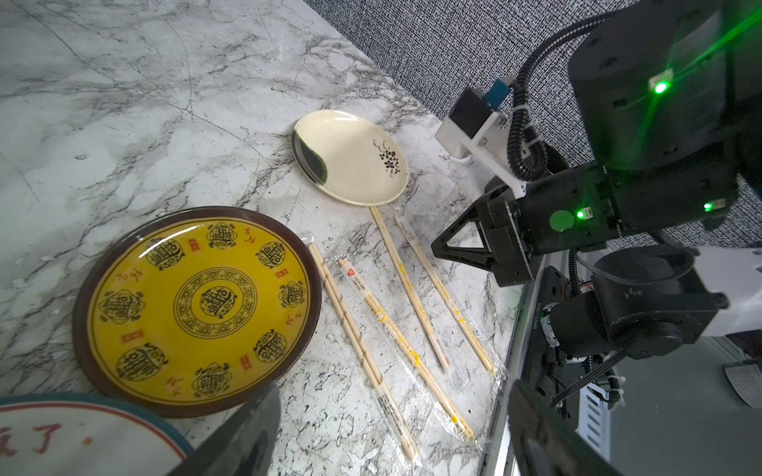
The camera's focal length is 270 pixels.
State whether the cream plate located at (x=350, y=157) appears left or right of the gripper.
left
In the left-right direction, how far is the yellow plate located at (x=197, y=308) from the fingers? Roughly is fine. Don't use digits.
left fourteen centimetres
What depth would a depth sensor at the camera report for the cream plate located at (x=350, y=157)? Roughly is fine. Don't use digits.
thirty-four centimetres
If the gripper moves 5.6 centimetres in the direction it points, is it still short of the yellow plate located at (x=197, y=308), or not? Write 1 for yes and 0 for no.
1
